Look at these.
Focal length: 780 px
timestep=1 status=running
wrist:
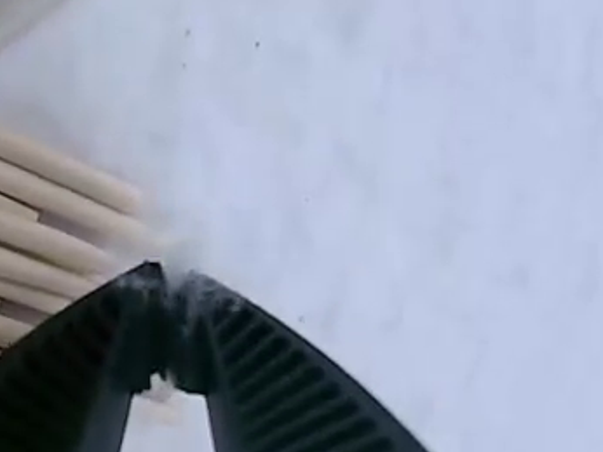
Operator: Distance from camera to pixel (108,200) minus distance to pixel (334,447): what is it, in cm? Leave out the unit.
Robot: 5.6
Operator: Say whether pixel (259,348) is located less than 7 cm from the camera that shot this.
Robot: no
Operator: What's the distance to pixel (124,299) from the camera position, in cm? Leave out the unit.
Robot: 12.6
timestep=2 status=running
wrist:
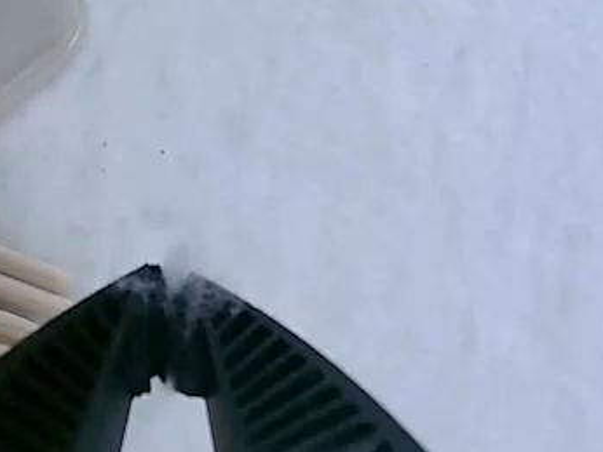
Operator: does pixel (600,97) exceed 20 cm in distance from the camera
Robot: yes
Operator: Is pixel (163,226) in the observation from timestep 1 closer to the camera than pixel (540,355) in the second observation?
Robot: yes
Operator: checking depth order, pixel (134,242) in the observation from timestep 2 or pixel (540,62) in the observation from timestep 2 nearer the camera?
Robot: pixel (134,242) in the observation from timestep 2
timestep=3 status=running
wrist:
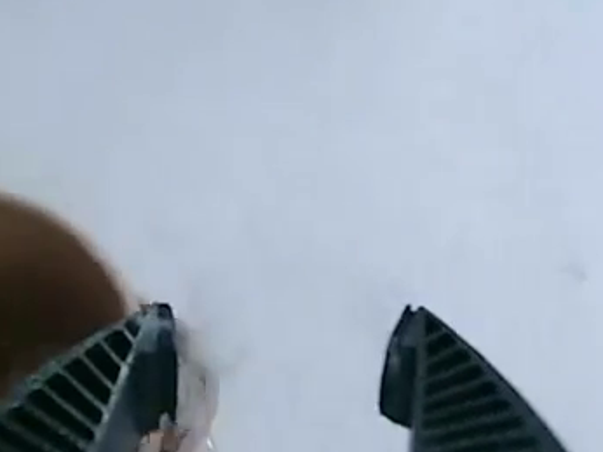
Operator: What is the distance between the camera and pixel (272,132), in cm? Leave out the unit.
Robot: 36.8
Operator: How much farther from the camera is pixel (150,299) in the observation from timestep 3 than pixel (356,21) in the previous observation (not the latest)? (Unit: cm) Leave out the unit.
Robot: 10.3
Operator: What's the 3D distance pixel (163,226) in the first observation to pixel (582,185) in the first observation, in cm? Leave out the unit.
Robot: 9.2
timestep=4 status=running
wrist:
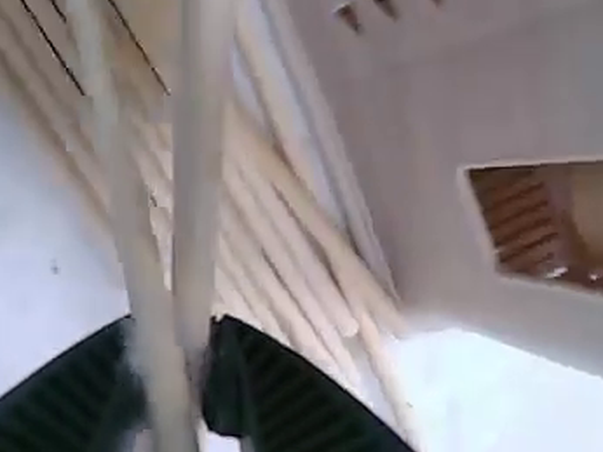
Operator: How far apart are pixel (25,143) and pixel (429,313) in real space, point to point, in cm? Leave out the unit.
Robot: 11.0
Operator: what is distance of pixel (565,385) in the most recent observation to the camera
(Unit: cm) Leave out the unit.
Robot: 24.8
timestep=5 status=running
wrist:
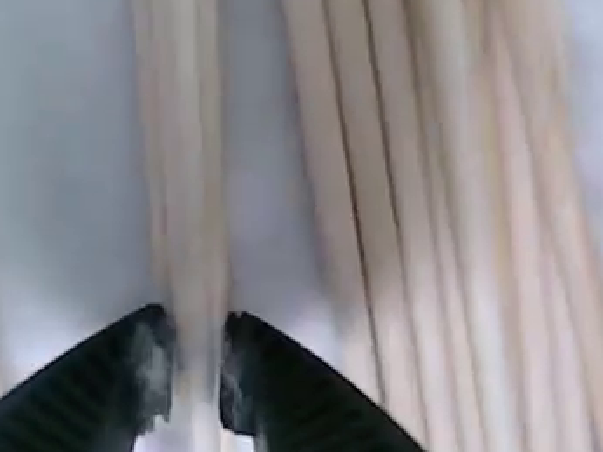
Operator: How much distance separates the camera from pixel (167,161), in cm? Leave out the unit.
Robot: 11.9
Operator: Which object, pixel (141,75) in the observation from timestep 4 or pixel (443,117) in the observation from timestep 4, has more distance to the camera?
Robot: pixel (141,75) in the observation from timestep 4
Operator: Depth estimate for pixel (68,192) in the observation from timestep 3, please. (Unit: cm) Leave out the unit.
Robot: 34.4
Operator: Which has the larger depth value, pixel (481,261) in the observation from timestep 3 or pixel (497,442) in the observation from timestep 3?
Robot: pixel (481,261) in the observation from timestep 3
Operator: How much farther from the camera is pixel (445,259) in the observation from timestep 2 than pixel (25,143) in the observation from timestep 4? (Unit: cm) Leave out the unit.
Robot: 3.1
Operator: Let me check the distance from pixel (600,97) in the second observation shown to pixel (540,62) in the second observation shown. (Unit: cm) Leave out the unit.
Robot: 2.1
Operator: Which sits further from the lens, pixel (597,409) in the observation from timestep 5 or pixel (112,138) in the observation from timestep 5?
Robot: pixel (597,409) in the observation from timestep 5
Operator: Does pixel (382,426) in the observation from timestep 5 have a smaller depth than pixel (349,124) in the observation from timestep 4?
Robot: yes
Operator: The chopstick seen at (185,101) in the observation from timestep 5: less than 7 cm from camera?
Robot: no
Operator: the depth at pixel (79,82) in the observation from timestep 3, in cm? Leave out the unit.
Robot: 36.3
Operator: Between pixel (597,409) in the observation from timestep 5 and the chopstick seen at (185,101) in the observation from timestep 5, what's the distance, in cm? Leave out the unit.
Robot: 9.1
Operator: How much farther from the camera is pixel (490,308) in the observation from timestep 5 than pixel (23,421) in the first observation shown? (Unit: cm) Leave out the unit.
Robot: 3.8
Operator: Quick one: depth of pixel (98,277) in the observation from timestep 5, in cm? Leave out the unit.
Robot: 12.5
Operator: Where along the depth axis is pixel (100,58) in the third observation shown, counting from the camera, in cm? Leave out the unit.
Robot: 36.9
